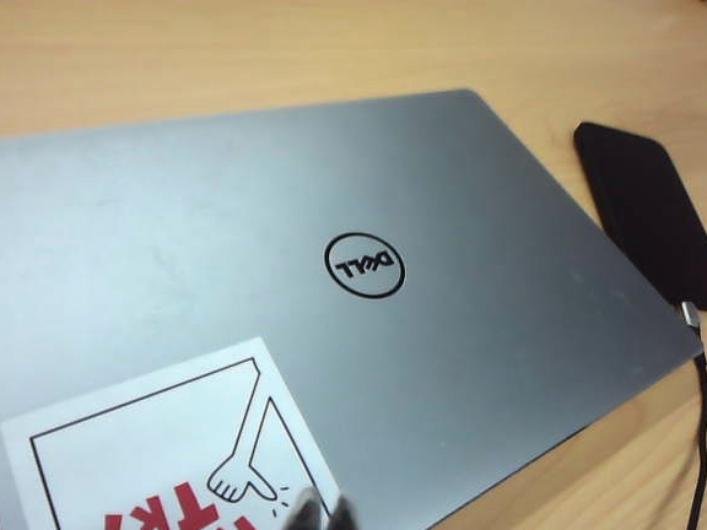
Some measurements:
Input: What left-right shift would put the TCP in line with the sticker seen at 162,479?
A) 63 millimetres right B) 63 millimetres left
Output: B
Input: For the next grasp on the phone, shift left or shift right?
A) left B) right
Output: B
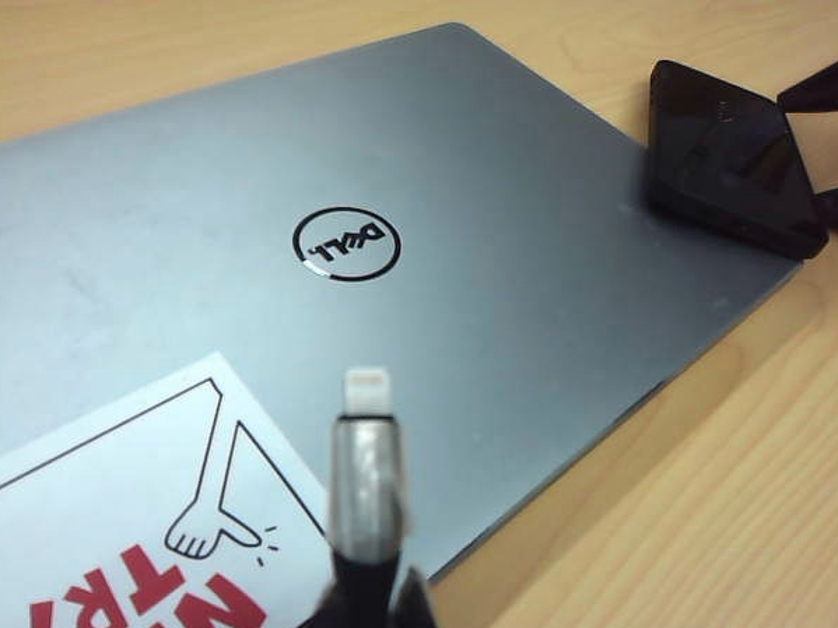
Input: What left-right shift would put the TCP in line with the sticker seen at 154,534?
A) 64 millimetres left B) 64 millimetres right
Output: A
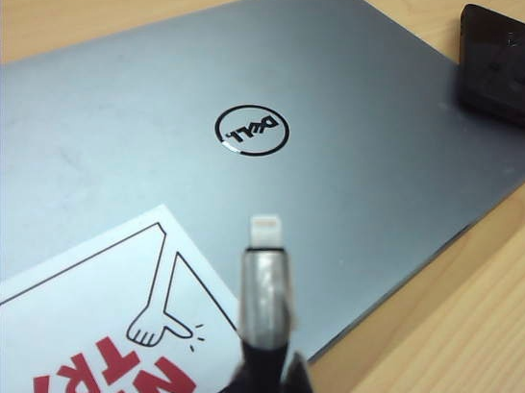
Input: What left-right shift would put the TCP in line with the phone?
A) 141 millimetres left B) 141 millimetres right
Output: B
